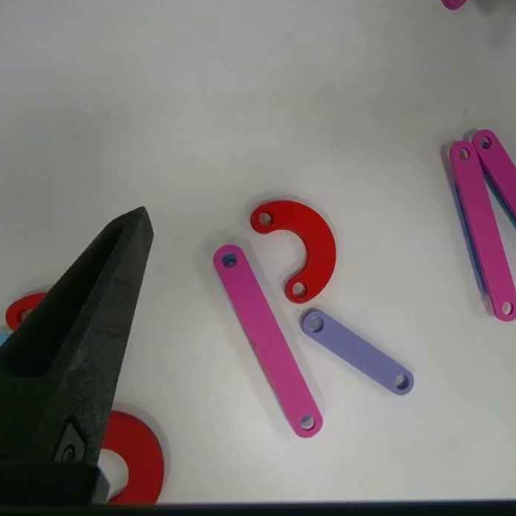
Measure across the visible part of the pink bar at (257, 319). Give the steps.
Actual size ≈ 13.1 cm
Edge pixels: (222, 246), (312, 435)
Size in pixels = √((312 − 222)² + (435 − 246)²) = 209 px
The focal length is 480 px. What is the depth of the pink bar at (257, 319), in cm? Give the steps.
Distance = focal length × actual size / size in pixels = 480 × 13.1 / 209 = 30.1 cm
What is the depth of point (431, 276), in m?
0.337
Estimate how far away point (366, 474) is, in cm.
31.6
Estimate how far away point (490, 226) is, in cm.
33.7
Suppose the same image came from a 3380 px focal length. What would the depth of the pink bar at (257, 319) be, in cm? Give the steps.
Distance = focal length × actual size / size in pixels = 3380 × 13.1 / 209 = 211.9 cm
